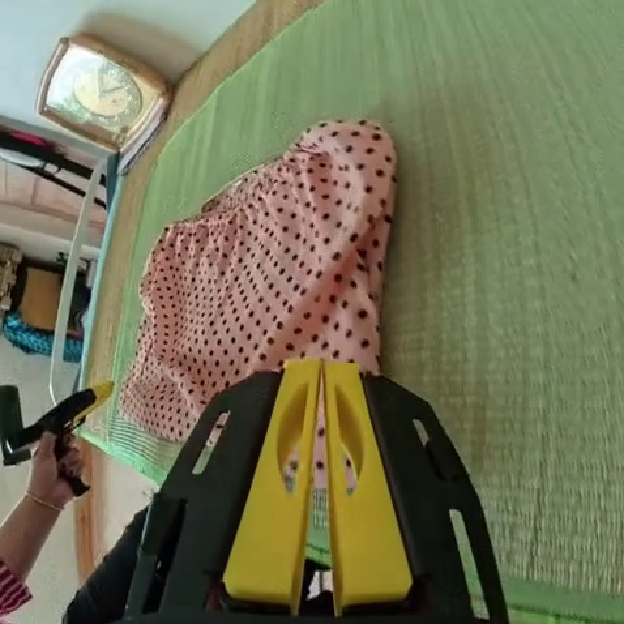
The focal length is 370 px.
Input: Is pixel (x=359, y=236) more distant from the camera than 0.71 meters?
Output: No
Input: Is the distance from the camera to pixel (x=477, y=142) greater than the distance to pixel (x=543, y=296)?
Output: Yes
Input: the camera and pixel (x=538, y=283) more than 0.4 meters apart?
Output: No
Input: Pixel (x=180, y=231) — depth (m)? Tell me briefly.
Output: 0.595 meters or so.
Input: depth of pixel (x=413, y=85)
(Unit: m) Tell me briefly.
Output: It's 0.340 meters away.
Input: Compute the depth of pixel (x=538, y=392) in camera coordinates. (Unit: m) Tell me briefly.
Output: It's about 0.194 meters away.
